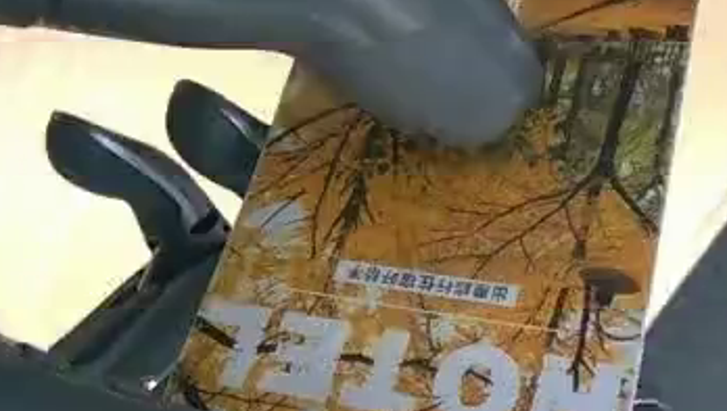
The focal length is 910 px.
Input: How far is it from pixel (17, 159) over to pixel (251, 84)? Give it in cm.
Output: about 8.7 centimeters
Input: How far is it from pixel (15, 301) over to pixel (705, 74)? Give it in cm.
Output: about 33.5 centimeters
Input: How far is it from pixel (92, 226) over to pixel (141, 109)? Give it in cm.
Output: about 5.5 centimeters
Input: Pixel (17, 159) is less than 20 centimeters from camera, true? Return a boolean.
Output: false
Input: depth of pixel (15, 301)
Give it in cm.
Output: about 38.2 centimeters
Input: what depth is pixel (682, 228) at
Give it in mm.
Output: about 515 millimeters
